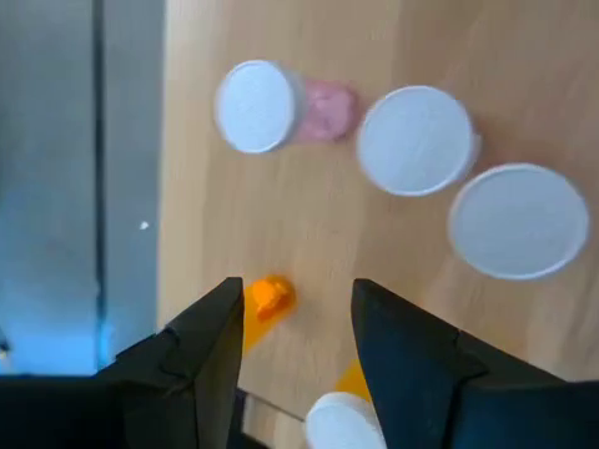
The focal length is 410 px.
How far is the spot at [24, 240] from me, looking through this camera?
2.13 metres
Tell me the distance from the viewpoint to the spot at [13, 332].
2.33 metres
Which is farther from the spot the photo was taken from, the spot at [194, 352] or the spot at [43, 215]?
The spot at [43, 215]
So is the spot at [19, 278] further from the camera than 1 metre, would you say? Yes or no?
Yes
So how far away from us is the spot at [351, 412] in this picture?
0.12 metres
The spot at [346, 294] is how far from the spot at [13, 332]?
2.85 metres
Report the depth value at the spot at [346, 294].
0.18 metres
